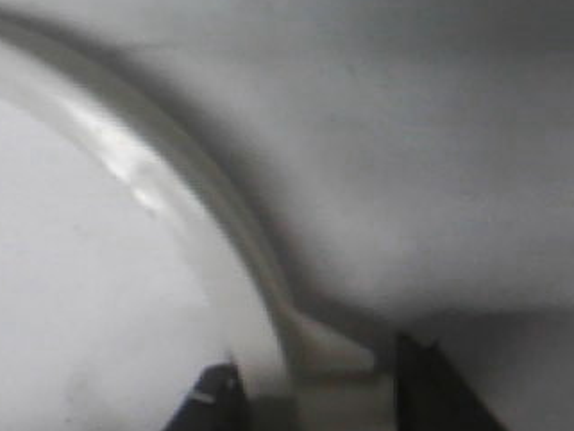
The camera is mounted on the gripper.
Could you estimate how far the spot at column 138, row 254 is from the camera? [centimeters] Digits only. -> 12.5
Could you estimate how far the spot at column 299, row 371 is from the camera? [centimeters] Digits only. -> 11.0
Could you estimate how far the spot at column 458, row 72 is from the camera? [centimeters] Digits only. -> 11.8
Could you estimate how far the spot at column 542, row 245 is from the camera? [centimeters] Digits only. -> 12.1
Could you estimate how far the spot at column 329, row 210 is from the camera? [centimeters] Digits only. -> 12.2
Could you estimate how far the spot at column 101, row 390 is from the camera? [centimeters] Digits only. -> 13.0
